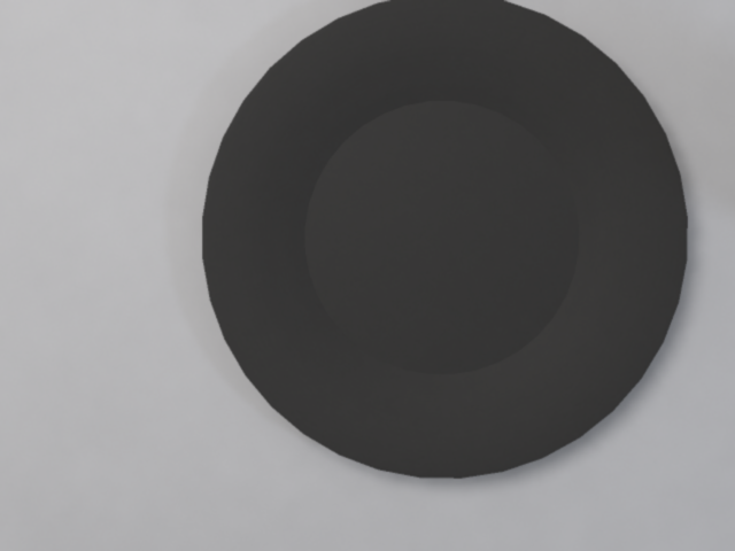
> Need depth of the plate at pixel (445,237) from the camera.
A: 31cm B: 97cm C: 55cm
C
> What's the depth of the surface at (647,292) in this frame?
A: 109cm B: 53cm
B
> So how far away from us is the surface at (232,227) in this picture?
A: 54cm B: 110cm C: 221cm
A
